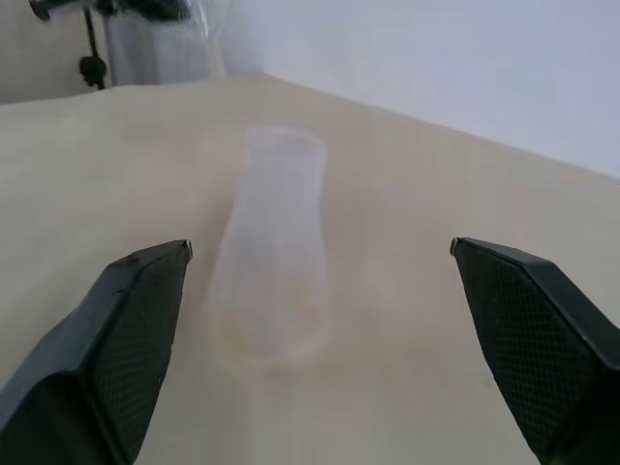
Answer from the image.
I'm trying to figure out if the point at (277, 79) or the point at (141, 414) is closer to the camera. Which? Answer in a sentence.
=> I'd say the point at (141, 414).
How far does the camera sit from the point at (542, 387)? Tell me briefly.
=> Looks like 6.6 cm.
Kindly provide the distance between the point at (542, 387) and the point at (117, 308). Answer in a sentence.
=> The distance is about 7.4 cm.
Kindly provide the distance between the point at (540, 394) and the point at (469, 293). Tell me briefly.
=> Close to 3.1 cm.
